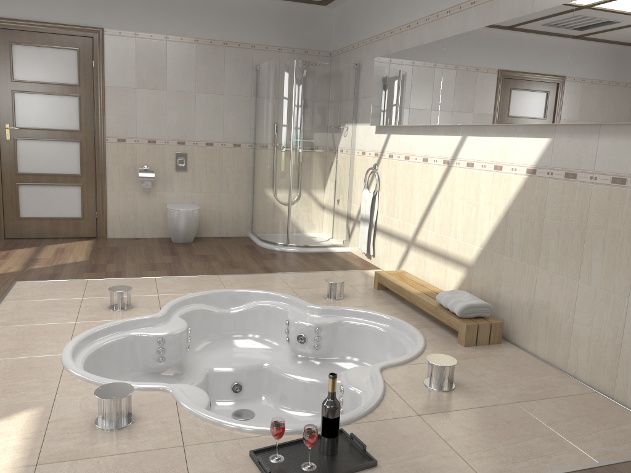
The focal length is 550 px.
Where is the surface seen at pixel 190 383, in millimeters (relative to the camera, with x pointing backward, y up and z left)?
(-3442, -926, 786)

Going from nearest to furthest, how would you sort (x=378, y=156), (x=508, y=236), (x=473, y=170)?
1. (x=508, y=236)
2. (x=473, y=170)
3. (x=378, y=156)

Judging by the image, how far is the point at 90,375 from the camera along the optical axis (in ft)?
8.39

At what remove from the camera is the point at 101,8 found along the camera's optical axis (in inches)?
213

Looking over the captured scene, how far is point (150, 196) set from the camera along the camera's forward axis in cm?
589

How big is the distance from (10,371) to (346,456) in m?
1.68

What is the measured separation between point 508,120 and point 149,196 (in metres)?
3.97

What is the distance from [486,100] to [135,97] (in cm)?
375

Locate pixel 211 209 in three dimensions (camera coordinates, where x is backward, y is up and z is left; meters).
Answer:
(-6.12, 0.30, 1.17)

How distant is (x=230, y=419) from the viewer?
7.30ft

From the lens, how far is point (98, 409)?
221 centimetres

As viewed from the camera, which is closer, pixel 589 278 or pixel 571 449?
pixel 571 449

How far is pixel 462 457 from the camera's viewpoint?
2.07 metres

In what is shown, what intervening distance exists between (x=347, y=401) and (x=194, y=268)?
239 centimetres

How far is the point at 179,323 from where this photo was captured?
3.51 m

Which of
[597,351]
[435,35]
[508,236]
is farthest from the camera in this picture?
[435,35]

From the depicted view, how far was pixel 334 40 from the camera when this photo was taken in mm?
6151

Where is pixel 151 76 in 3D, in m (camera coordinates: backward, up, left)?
(-5.67, 1.66, 1.70)

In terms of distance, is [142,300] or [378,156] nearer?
[142,300]

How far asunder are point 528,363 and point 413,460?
1270 millimetres

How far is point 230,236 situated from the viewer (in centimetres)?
625

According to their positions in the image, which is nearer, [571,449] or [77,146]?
[571,449]

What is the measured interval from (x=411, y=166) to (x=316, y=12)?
8.59 feet
